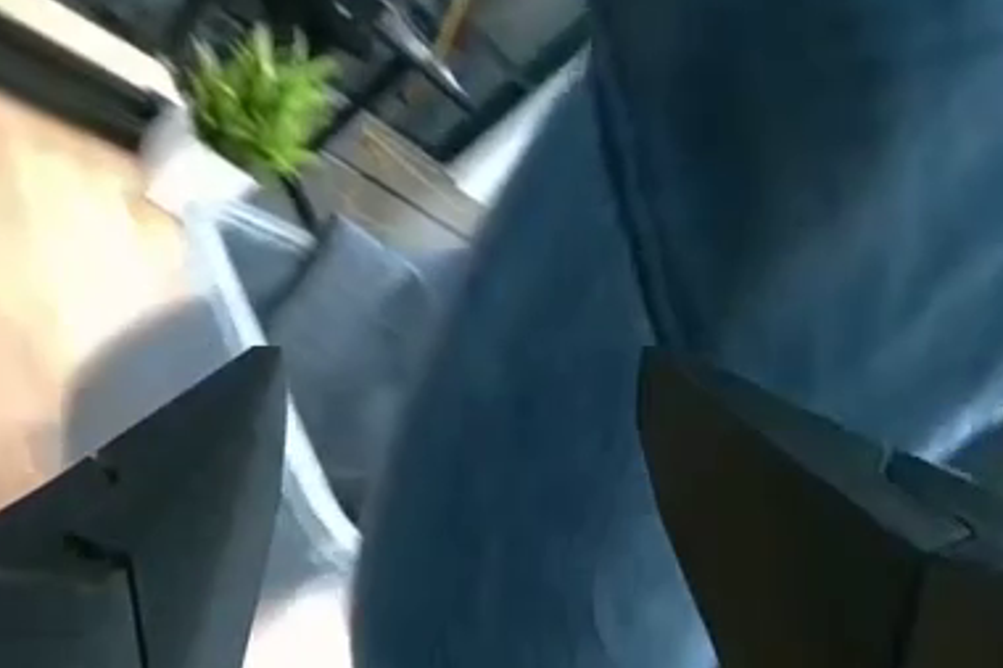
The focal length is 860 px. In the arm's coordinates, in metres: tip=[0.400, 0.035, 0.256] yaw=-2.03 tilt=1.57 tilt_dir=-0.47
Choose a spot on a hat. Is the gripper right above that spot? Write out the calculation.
Hat: at (803, 151)
Where the gripper would land: below the image
Offset right in the image: about 0.030 m
Offset up in the image: about 0.041 m
Image right, in the arm's axes = (cos(yaw), sin(yaw)) = (cos(-2.03), sin(-2.03)) = (-0.443, -0.896)
Image up, in the arm's axes = (-sin(yaw), cos(yaw)) = (0.896, -0.443)
Move = offset right * image right + offset up * image up = 0.030 * (-0.443, -0.896) + 0.041 * (0.896, -0.443) = (0.023, -0.045) m
Target = tip + move = (0.400, 0.035) + (0.023, -0.045) = (0.423, -0.010) m
Distance to move = sqrt(0.023^2 + (-0.045)^2) = 0.051 m
Lined up (within 0.02 m)? 0.051 >= 0.02, so no
